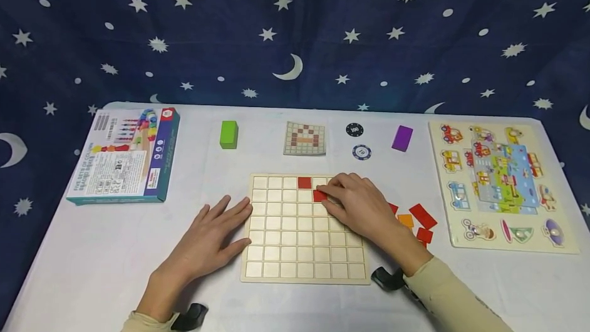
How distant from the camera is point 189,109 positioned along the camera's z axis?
67.2cm

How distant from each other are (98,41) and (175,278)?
469 millimetres

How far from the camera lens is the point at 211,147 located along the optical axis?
617mm

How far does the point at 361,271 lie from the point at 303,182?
0.676ft

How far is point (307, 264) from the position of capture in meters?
0.519

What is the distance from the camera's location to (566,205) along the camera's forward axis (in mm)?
579

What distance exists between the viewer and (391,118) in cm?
66.4

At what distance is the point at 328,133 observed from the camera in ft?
2.122

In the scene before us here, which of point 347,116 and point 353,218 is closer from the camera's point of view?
point 353,218

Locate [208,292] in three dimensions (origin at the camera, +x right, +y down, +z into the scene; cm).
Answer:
(-14.6, 23.6, 49.6)

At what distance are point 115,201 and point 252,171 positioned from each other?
0.861ft

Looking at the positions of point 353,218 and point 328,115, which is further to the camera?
point 328,115

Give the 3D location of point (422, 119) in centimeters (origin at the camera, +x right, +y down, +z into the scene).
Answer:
(28.7, -11.8, 66.3)

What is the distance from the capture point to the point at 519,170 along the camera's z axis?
607 millimetres

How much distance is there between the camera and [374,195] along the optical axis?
496mm

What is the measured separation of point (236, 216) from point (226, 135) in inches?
7.59

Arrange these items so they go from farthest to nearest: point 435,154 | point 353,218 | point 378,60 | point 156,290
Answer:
point 435,154 > point 378,60 > point 353,218 > point 156,290

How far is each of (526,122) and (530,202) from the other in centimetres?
21.2

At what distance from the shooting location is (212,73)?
572 millimetres

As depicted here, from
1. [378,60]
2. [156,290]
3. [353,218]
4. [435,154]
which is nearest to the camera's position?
[156,290]

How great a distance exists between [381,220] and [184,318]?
335 millimetres

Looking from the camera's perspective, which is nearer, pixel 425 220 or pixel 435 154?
pixel 425 220

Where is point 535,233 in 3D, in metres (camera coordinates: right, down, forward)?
(0.440, 0.137, 0.551)
